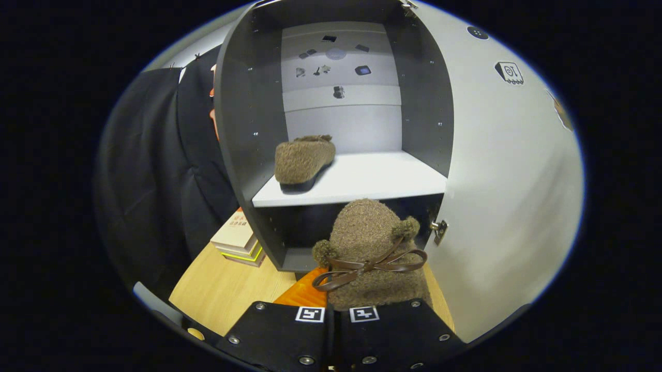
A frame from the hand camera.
the point at column 432, row 174 observed depth = 10.9 inches
deeper of the point at column 420, row 185 and the point at column 347, row 104 = the point at column 347, row 104
distance between the point at column 432, row 174 and the point at column 361, row 135 = 9.7 inches
farther object (the point at column 224, row 132 | the point at column 361, row 135) = the point at column 361, row 135
the point at column 454, row 186 distance from lens = 8.4 inches
